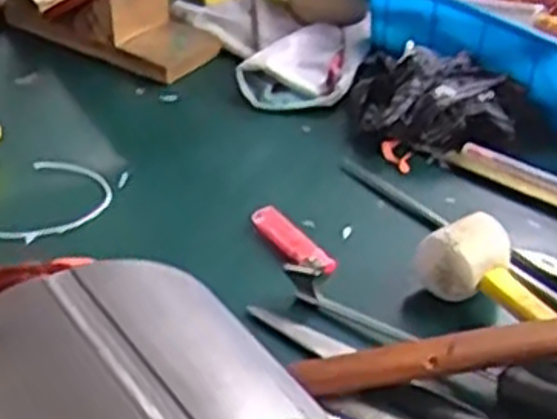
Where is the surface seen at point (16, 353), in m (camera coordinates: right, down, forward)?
(-0.088, 0.049, 0.325)

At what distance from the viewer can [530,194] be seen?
0.746 meters

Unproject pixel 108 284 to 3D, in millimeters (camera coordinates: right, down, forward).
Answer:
(-62, 27, 350)

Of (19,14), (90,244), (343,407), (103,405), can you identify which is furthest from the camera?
(19,14)

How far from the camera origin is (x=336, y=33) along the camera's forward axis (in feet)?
3.091

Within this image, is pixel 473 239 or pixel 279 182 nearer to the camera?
pixel 473 239

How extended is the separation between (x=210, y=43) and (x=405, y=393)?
18.42 inches

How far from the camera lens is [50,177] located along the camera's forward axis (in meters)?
0.750

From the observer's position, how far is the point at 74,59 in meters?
0.921

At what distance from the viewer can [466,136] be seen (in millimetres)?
797

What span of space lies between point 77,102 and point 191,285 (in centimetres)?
50.3

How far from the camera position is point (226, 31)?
0.932 m

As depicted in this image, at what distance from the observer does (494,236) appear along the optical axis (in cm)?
63.6

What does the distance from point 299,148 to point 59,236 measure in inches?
8.47

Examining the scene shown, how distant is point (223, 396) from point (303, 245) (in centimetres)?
36.6

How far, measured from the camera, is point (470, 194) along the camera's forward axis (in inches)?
29.26

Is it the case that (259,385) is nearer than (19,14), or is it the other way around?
(259,385)

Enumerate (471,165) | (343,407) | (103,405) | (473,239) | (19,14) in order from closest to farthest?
(103,405)
(343,407)
(473,239)
(471,165)
(19,14)

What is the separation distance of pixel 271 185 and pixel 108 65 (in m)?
0.254

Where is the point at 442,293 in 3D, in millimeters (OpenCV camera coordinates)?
(112, 57, 634)

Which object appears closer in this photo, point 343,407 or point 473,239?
point 343,407

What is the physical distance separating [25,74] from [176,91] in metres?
0.137

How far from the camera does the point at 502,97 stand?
2.647 ft
